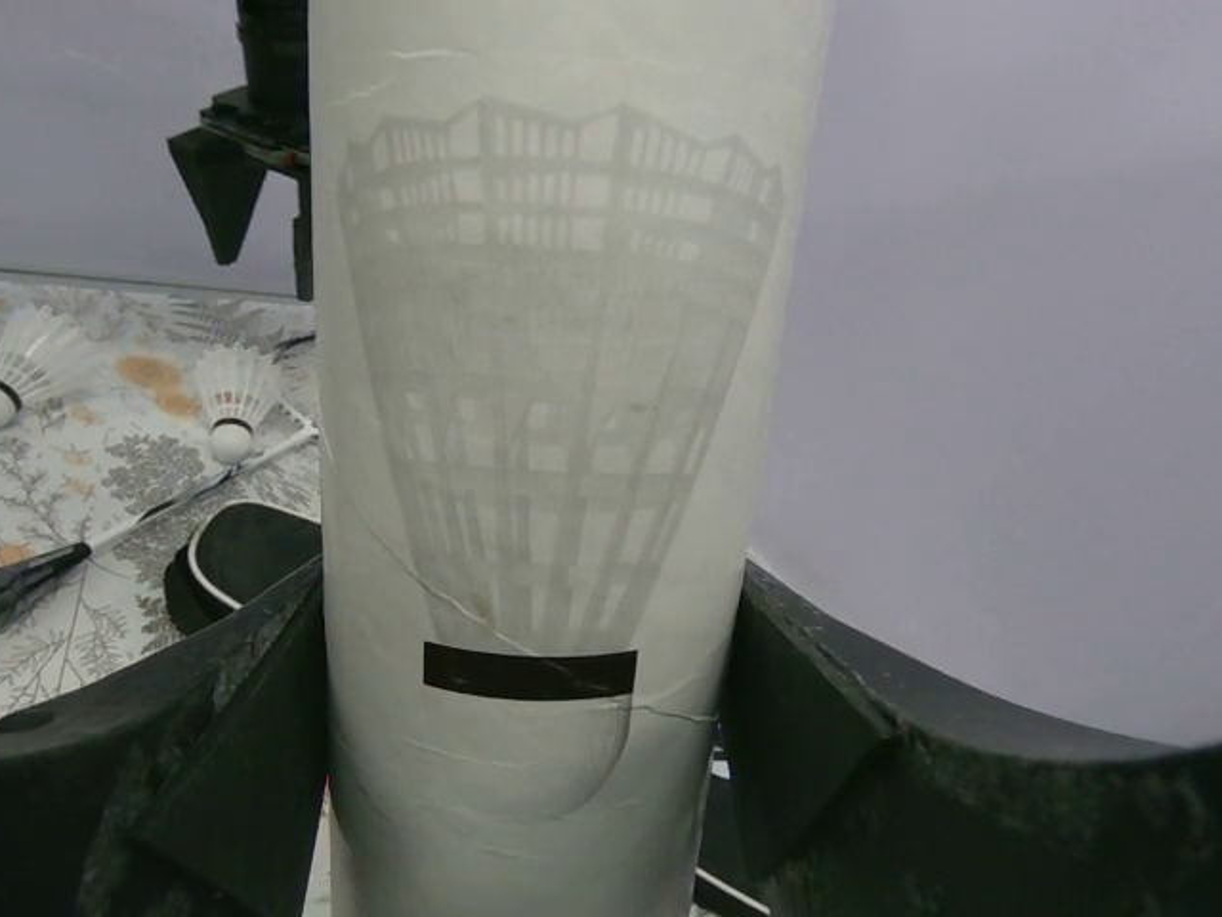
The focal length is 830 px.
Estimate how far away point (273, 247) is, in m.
0.84
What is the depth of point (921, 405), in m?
0.69
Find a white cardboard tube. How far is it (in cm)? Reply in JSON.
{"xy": [566, 138], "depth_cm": 8.0}
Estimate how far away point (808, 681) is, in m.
0.09
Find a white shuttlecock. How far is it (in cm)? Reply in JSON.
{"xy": [42, 352], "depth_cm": 50.6}
